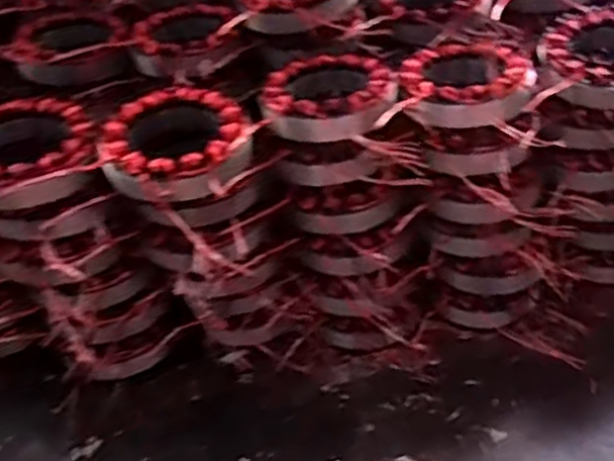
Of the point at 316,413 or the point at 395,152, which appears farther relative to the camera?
the point at 316,413

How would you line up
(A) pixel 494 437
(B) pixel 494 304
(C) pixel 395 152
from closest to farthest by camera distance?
1. (C) pixel 395 152
2. (A) pixel 494 437
3. (B) pixel 494 304

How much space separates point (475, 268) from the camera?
1.592ft

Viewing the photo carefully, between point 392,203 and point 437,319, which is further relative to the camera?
point 437,319

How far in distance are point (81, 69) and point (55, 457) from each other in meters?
0.27

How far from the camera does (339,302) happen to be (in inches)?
19.28

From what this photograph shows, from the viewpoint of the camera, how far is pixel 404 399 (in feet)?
1.59

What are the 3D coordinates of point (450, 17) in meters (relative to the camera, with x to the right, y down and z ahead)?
(0.105, -0.155, 0.505)

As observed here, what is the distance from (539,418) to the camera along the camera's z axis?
0.46m

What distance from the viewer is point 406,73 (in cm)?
45.5

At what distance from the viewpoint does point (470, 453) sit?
1.458 feet

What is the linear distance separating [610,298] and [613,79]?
18.4cm

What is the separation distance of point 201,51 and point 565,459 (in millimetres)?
371

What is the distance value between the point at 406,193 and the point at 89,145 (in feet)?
0.64

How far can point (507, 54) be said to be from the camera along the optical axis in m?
0.46

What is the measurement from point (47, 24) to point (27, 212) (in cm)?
21.3

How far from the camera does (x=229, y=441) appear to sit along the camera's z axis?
1.568ft

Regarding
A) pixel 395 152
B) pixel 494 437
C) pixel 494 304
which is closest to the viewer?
pixel 395 152

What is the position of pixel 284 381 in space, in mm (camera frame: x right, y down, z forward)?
(-15, 107, 507)

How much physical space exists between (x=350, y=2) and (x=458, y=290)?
225 mm

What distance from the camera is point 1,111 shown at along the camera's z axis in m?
0.46

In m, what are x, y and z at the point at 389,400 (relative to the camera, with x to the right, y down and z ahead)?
(0.057, 0.117, 0.485)

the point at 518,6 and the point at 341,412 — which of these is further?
the point at 518,6
